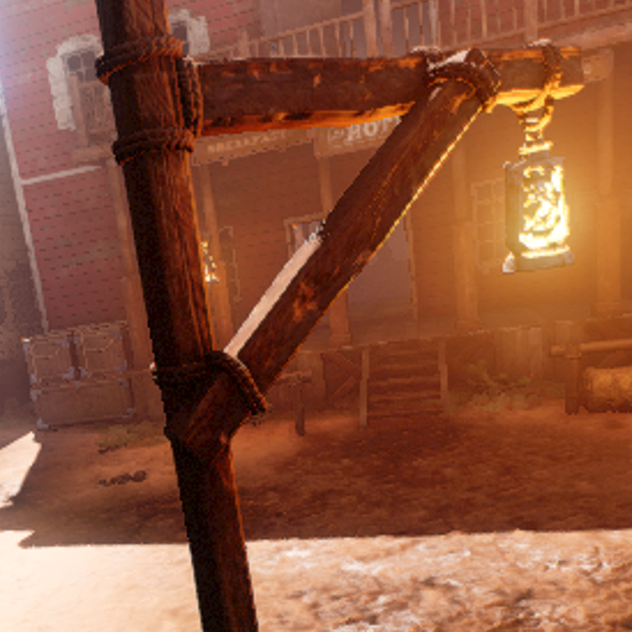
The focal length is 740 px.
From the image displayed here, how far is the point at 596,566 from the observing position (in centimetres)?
568

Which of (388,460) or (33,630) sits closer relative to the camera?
(33,630)

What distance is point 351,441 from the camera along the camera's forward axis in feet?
33.7

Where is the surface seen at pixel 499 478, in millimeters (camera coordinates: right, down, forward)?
(1874, 1761, 8006)

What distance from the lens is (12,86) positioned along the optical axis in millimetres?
16134

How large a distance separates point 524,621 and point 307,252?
3705 millimetres

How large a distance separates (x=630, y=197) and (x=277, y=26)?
690 centimetres

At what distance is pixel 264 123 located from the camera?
2.31 metres

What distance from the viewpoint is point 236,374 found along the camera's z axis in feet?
6.76

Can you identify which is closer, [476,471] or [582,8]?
[476,471]

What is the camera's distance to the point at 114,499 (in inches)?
340

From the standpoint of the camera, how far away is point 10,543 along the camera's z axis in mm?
7294

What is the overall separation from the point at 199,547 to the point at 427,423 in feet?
29.2

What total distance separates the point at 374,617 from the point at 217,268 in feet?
28.6

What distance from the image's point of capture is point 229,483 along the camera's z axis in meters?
2.20

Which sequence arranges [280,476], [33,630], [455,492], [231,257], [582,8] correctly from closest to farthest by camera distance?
[33,630] → [455,492] → [280,476] → [582,8] → [231,257]

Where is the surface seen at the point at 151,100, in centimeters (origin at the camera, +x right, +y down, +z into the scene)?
(-46, -56, 208)

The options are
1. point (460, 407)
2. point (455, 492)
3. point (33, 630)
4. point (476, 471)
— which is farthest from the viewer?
point (460, 407)

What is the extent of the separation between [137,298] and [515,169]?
1115cm

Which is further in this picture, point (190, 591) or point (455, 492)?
point (455, 492)

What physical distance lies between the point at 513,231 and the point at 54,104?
1512 cm

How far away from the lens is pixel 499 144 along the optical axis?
1503cm

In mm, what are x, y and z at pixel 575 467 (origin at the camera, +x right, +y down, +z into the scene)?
(2651, 1653, 8150)
